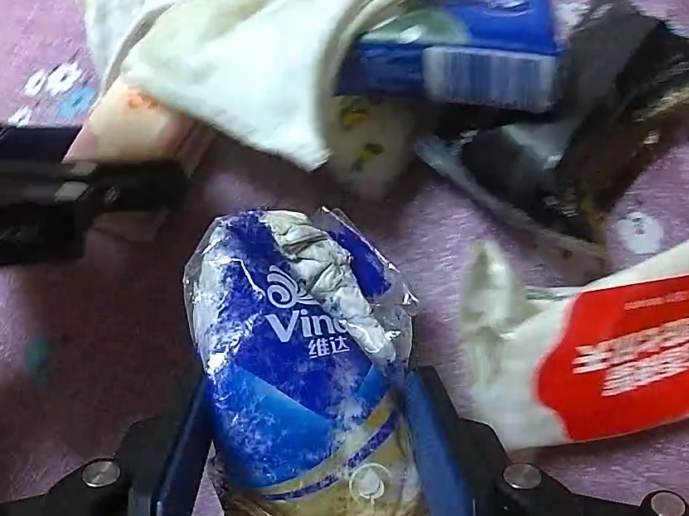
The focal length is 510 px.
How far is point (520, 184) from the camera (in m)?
0.14
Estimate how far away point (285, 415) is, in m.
0.10
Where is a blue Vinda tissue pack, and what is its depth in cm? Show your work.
Pixel: (298, 359)
Endpoints: (207, 386), (407, 373)
Apparent span = √((407 − 207)² + (386 − 373)²) = 200 px
Physical span ≈ 4.5 cm
Depth = focal length × physical span / apparent span = 510 × 4.5 / 200 = 11.5 cm
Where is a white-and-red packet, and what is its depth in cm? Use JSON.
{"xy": [638, 343], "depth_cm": 10.8}
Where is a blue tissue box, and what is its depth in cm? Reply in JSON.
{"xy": [463, 45], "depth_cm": 12.8}
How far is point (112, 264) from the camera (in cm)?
20.0
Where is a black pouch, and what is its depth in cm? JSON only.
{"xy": [604, 119], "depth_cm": 13.8}
